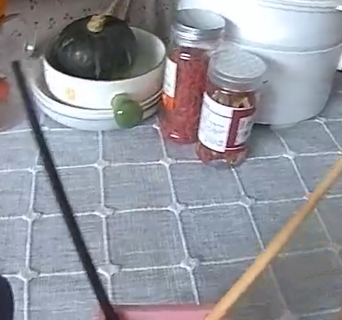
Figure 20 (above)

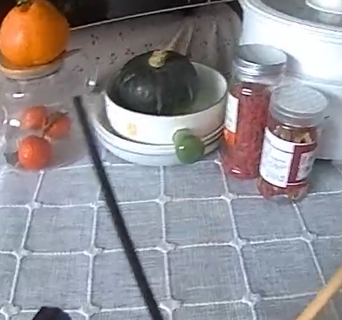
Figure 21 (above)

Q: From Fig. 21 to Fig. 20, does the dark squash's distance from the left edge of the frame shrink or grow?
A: Shrink.
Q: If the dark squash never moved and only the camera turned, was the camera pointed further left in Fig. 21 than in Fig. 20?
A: Yes.
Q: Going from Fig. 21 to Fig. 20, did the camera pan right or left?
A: Right.
